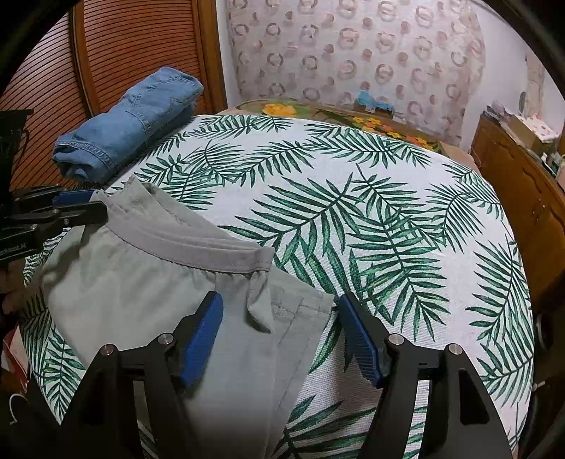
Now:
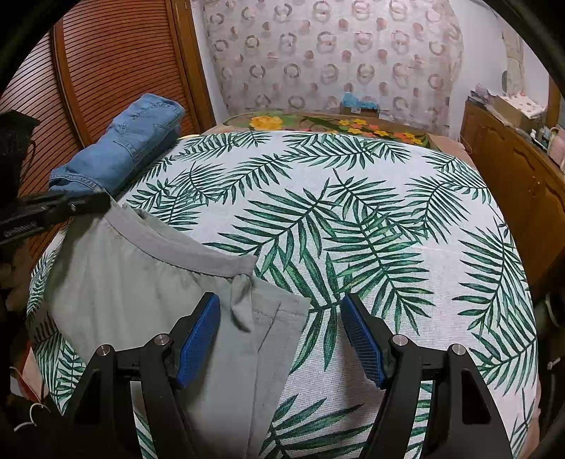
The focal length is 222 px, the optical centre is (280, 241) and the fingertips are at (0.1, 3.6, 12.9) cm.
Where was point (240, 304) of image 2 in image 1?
[257, 301]
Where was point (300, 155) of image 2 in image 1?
[323, 146]
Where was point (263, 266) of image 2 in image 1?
[284, 256]
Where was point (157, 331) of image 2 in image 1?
[162, 330]
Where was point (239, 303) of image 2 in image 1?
[257, 300]
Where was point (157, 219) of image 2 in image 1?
[168, 195]
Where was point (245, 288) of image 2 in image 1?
[264, 285]
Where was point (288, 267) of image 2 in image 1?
[310, 260]
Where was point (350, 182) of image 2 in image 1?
[373, 179]
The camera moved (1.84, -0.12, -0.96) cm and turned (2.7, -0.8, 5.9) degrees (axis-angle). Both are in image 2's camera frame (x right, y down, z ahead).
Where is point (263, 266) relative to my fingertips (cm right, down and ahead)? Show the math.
Same point in image 1: (284, 256)
Lens distortion: small
Without the rotation = (284, 256) rotated by (-2.7, 0.8, -5.9) degrees = (289, 266)
Parallax in x = 289 − 263 = 26 px
Pixels from centre = 289 − 280 = 9 px
Depth = (focal length × move right − pixels from centre × move ahead) / parallax = (222 × 1.84 − 9 × (-0.96)) / 26 = (408.48 − (-8.64)) / 26 = 417.12 / 26 = 16.0 cm
Right of the camera = (x − centre x) × depth / focal length = (263 − 280) × 16.0 / 222 = -1.2 cm
Down from the camera = (y − centre y) × depth / focal length = (266 − 241) × 16.0 / 222 = 1.8 cm
Offset = (right, down, depth) − fingertips = (-1.2, 1.8, 16.0) − (0.1, 3.6, 12.9) = (-1.3, -1.8, 3.1) cm
Between the fingers? no
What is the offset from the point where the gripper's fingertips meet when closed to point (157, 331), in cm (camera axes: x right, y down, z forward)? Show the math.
Same point in image 1: (162, 330)
Lens distortion: too large to triangulate
Depth ≈ 11.8 cm
Right of the camera ≈ -7.9 cm
Down from the camera ≈ 5.7 cm
Offset = (right, down, depth) − fingertips = (-7.9, 5.7, 11.8) − (0.1, 3.6, 12.9) = (-8.0, 2.1, -1.1) cm
Between the fingers? no
